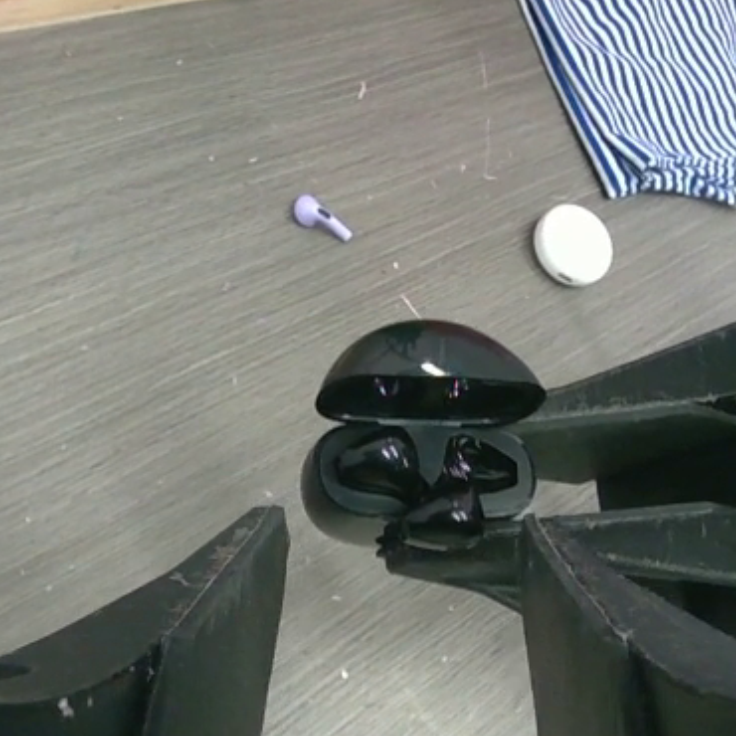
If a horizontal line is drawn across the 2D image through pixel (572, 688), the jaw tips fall above it.
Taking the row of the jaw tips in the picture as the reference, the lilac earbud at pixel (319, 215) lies above it.
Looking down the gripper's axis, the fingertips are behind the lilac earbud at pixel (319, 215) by 25.5 cm.
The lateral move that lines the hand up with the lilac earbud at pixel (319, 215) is 4.5 cm to the left.
